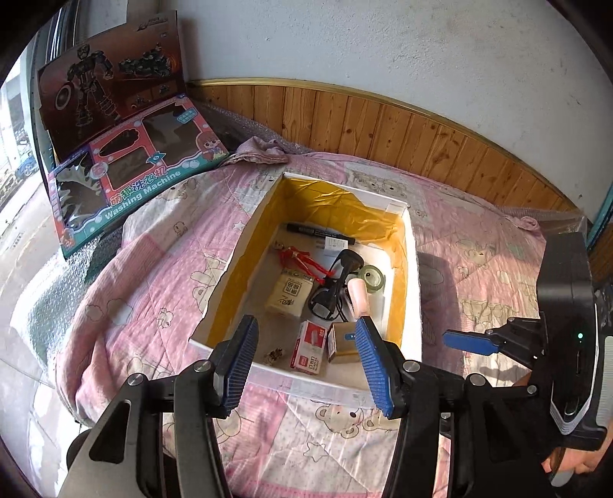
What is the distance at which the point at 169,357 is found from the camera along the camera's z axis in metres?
0.28

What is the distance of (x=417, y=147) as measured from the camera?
600mm

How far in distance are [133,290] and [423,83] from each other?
2.742 feet

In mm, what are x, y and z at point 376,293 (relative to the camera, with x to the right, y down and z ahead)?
(122, 58, 394)

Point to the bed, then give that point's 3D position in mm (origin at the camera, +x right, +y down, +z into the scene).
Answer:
(153, 268), at (-286, 17, 375)

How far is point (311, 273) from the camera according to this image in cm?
38.4

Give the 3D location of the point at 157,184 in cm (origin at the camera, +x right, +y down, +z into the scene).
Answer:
(-33.8, -17.0, 43.7)

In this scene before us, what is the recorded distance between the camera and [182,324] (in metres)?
0.32

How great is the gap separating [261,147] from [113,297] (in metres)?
0.55

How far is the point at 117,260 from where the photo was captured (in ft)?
1.05

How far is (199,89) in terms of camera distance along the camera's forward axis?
55.6 cm

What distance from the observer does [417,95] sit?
483mm

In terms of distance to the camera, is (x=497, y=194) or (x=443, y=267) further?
(x=497, y=194)

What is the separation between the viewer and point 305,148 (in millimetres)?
682

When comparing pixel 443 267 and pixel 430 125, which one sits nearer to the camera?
pixel 443 267

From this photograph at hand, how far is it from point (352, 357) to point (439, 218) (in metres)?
0.48

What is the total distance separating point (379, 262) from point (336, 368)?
0.22m

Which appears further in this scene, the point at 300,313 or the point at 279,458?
the point at 300,313
